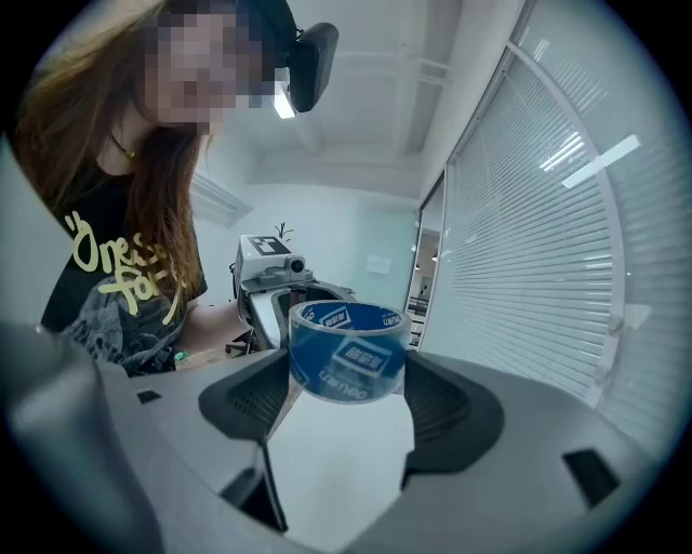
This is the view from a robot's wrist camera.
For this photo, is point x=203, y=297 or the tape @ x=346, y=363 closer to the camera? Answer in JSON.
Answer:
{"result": "tape @ x=346, y=363"}
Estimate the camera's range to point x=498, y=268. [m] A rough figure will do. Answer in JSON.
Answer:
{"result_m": 0.53}
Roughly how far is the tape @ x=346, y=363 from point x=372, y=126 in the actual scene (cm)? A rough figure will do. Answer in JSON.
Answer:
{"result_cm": 304}
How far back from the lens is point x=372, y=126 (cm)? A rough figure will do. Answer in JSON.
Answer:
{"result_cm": 200}
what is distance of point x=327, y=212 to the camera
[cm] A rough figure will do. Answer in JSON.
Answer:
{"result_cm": 233}
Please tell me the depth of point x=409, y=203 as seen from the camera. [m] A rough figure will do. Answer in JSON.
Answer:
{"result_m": 2.16}
